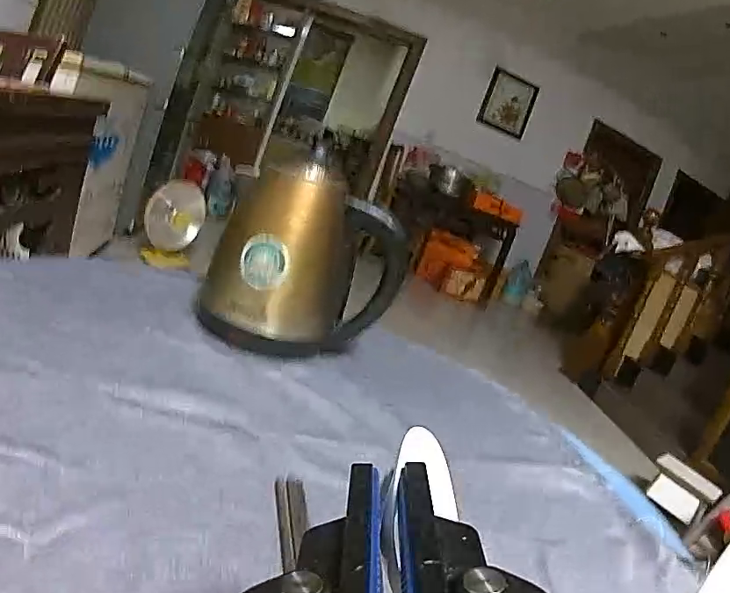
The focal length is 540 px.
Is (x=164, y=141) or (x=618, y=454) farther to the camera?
(x=164, y=141)

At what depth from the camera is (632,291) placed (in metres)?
3.074

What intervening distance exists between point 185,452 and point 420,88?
470.4 centimetres

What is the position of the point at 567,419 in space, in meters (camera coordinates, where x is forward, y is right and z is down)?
(2.541, 1.021, 0.610)

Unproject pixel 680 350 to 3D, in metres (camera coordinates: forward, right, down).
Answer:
(3.125, 2.085, 0.327)

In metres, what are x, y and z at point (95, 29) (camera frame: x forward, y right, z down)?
(2.458, -1.487, -1.505)

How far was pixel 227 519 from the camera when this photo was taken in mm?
316

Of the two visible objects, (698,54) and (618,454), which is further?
(698,54)

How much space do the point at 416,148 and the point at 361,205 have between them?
4236 mm

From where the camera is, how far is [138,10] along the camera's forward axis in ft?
8.095

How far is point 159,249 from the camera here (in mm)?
2663

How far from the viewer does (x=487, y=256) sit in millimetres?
4562

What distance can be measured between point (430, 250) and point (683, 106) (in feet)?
10.765

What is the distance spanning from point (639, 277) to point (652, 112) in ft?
9.286

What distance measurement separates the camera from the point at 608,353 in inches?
123.30

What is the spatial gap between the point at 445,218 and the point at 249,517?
4.289m

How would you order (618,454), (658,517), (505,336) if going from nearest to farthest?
(658,517)
(618,454)
(505,336)

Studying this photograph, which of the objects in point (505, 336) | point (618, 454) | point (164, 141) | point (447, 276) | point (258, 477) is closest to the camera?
point (258, 477)

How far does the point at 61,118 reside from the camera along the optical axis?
2.393 feet

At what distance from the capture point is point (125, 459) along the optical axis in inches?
13.03

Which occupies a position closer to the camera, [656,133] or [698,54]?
[698,54]

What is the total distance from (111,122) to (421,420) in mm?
2003

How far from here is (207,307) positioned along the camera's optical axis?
22.86 inches
